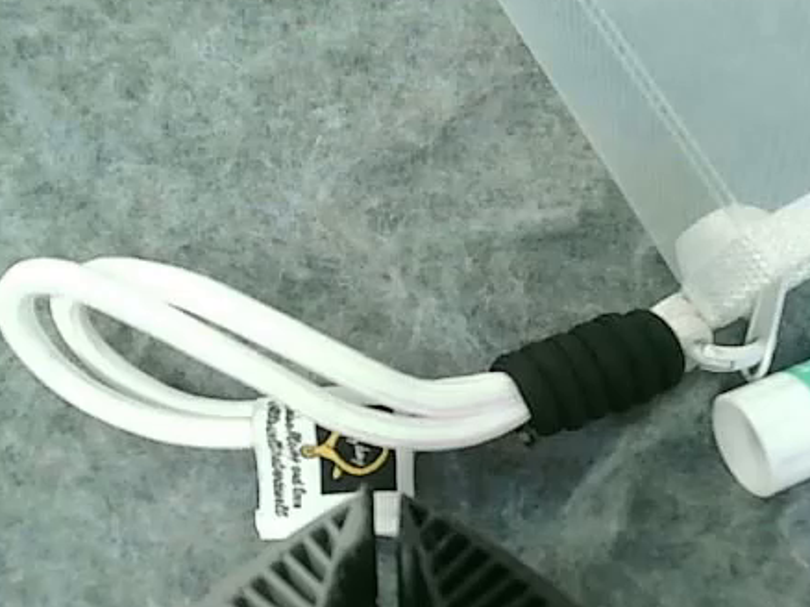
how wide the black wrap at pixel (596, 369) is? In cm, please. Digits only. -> 1.8
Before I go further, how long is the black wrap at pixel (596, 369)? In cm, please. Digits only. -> 3.2
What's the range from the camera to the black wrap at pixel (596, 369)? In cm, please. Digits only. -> 15.5
